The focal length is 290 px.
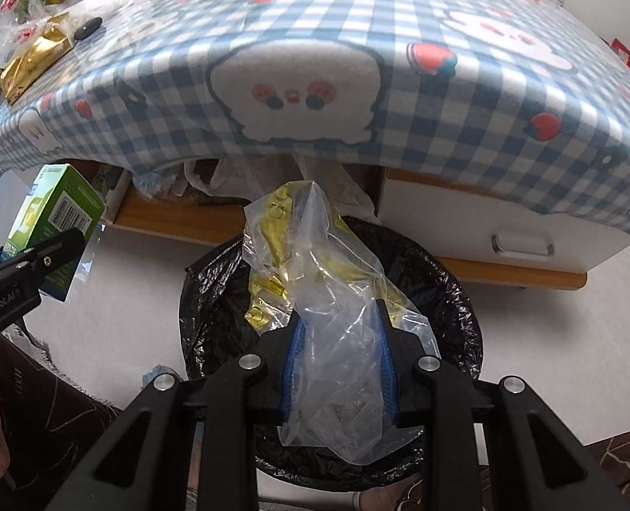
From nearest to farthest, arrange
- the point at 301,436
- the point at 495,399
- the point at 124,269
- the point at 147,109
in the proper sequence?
the point at 495,399 < the point at 301,436 < the point at 147,109 < the point at 124,269

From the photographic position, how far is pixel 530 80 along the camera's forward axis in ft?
0.33

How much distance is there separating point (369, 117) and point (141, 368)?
25.47 inches

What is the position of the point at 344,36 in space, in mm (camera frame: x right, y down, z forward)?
(12, -113, 115)

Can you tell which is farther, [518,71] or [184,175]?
[184,175]

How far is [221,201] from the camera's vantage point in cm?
42.8

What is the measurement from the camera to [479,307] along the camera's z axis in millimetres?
504

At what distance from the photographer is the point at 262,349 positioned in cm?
8.7

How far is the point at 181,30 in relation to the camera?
0.481 feet

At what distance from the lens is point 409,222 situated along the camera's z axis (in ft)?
1.02

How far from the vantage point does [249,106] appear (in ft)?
0.51

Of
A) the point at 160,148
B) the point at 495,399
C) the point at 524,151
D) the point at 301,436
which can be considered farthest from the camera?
the point at 160,148

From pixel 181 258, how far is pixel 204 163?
0.936 ft

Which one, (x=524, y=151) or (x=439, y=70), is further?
(x=524, y=151)

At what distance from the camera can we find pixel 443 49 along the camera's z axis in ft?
0.35

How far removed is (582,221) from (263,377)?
0.37 meters

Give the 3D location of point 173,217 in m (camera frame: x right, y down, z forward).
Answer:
(-0.243, -0.061, 0.441)

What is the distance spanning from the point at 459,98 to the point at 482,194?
14.9cm

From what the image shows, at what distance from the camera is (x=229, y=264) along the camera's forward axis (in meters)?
0.28

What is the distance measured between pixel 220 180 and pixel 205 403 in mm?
368

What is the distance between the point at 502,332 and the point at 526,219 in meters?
0.33

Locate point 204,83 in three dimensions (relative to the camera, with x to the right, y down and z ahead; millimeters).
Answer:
(-70, -103, 142)

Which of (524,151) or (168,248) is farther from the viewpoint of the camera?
(168,248)
